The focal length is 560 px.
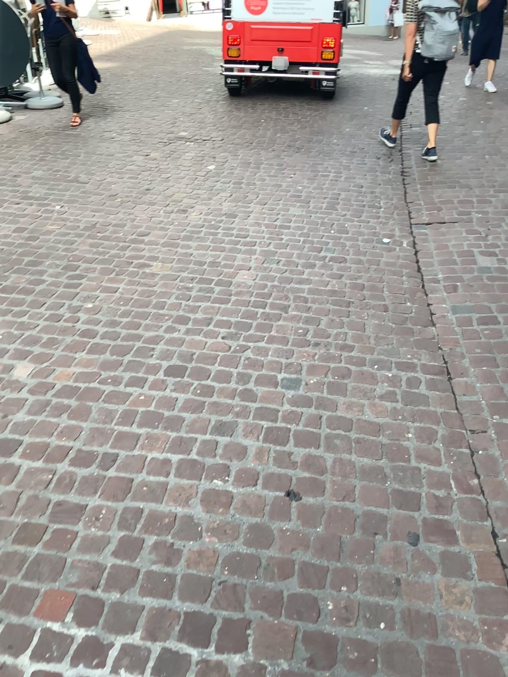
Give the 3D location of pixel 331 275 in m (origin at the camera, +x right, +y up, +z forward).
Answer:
(0.44, 0.31, 3.13)

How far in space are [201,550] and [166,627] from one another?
0.79 ft

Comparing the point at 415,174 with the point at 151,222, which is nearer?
the point at 151,222

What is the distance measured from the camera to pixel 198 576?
1.58 metres

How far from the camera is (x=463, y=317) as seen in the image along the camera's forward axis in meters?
2.75

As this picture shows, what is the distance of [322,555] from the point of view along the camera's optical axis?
163 centimetres

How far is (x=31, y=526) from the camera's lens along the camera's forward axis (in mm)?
1722

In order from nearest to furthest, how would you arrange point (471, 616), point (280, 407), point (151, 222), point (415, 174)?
point (471, 616) < point (280, 407) < point (151, 222) < point (415, 174)

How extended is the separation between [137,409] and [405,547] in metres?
1.09

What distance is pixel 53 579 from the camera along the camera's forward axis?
5.14 feet

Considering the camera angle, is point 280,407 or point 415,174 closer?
point 280,407

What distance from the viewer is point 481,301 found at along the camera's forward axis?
113 inches

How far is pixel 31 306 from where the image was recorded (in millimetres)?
2818

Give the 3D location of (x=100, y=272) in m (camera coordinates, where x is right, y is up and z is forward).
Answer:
(-0.85, 0.33, 3.13)

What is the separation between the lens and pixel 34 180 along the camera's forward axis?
4.47 metres

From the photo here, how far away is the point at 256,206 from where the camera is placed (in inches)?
158

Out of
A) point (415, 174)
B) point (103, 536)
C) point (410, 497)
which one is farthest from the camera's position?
point (415, 174)

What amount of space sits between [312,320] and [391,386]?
59 cm

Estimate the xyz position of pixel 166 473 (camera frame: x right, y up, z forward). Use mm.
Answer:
(-293, -484, 1906)

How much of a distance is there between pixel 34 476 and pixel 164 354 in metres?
0.78

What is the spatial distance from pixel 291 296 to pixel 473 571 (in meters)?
1.65

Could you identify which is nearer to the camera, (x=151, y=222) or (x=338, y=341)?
(x=338, y=341)

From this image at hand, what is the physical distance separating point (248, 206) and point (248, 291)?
1238 mm
